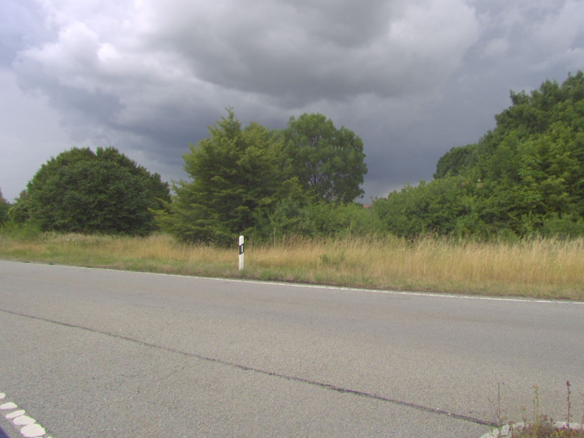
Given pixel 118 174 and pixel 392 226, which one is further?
pixel 118 174

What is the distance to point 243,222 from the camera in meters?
20.4

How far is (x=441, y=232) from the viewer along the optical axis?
20.1 meters

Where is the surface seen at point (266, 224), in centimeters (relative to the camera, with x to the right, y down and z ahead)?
(-116, 26, 1962)

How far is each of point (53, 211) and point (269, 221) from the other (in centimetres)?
2050

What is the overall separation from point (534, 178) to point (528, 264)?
1020cm

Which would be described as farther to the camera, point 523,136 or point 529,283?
point 523,136

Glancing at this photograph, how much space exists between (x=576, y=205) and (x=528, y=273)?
11450mm

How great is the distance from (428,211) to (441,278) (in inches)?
432

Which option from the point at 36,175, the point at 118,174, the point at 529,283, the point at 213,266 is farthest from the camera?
the point at 36,175

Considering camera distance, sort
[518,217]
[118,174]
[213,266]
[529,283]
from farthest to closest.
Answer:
[118,174], [518,217], [213,266], [529,283]

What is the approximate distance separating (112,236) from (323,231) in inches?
761

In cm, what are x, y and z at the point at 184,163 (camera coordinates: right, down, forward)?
(-529, -265, 2132)

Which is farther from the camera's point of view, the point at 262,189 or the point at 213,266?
the point at 262,189

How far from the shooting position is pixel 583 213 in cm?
2028

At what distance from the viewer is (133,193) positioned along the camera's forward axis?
34902 mm

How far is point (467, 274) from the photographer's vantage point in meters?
10.9

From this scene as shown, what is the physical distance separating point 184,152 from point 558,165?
18874mm

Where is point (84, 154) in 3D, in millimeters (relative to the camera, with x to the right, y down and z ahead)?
(-19985, -6130, 42372)

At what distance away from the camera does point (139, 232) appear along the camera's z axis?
113 feet

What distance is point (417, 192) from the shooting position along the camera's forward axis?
22.2m

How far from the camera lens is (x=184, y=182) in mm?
20469

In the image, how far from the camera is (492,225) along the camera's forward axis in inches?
779
